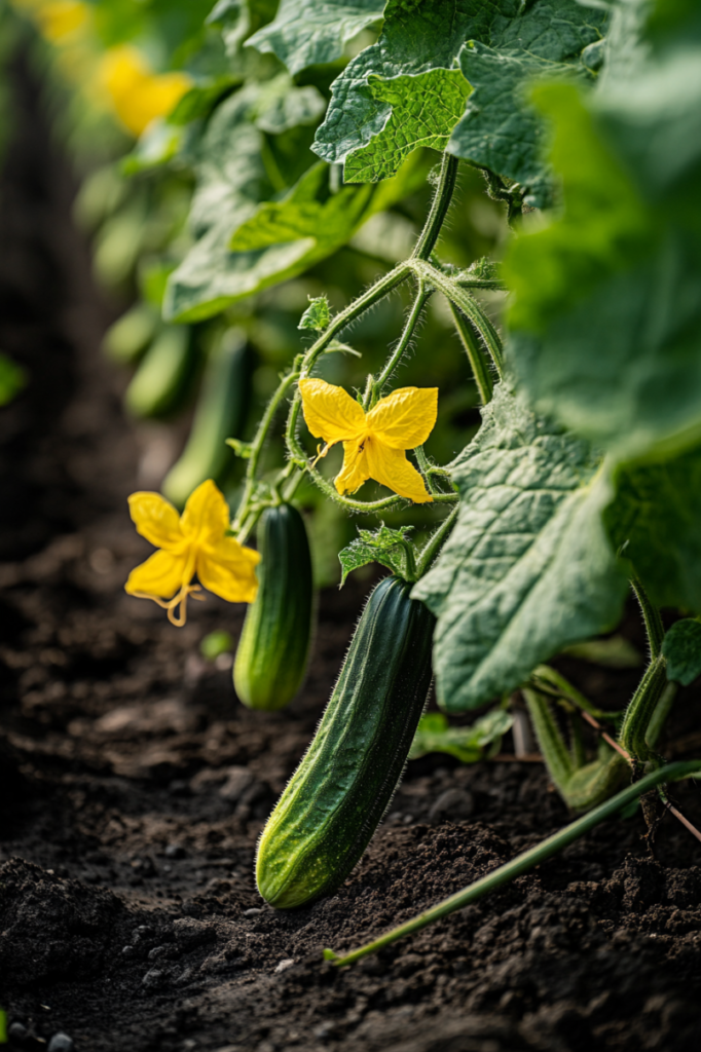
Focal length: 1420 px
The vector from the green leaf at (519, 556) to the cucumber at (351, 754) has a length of 12 cm.
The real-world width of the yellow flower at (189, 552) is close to 5 cm.
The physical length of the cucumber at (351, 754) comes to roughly 13 cm.
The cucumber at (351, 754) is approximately 3 cm in width.
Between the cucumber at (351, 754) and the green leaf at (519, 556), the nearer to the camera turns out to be the green leaf.
